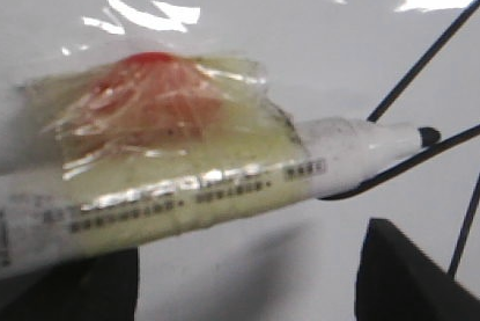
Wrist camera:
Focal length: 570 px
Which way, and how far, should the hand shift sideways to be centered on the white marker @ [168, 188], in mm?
Left by 13mm
